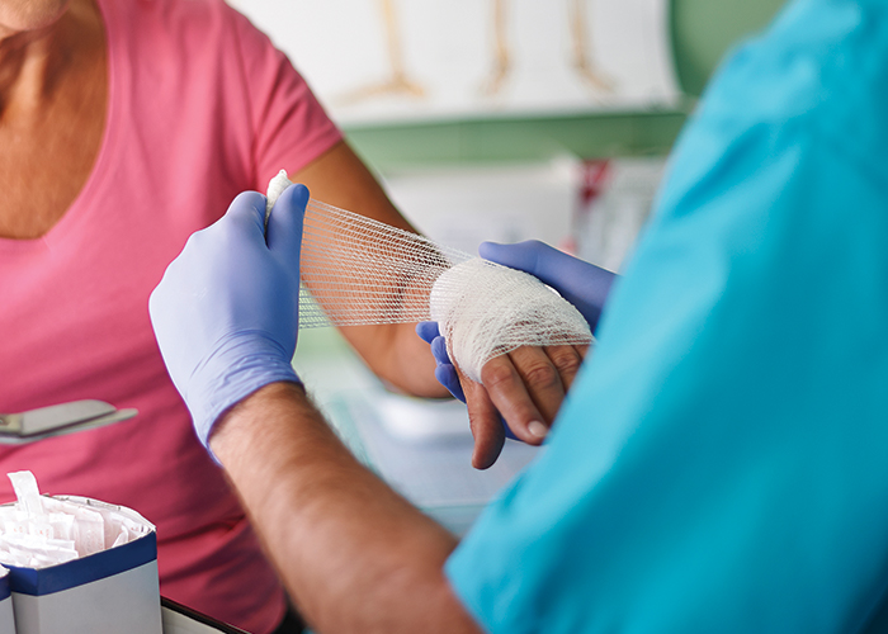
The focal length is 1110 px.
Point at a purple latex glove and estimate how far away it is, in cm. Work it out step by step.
Location: (232, 307)
Opposite edges: (194, 429), (293, 185)
Apparent size = √((293 − 194)² + (429 − 185)²) = 263 px
True size ≈ 15.9 cm
Depth = focal length × true size ÷ apparent size = 1110 × 15.9 ÷ 263 = 67.1 cm
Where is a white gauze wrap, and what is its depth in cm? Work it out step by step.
Location: (421, 287)
Opposite edges: (267, 216), (589, 340)
Apparent size = √((589 − 267)² + (340 − 216)²) = 345 px
True size ≈ 25.3 cm
Depth = focal length × true size ÷ apparent size = 1110 × 25.3 ÷ 345 = 81.4 cm
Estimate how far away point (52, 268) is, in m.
0.79
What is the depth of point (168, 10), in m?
0.87
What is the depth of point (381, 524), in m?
0.53
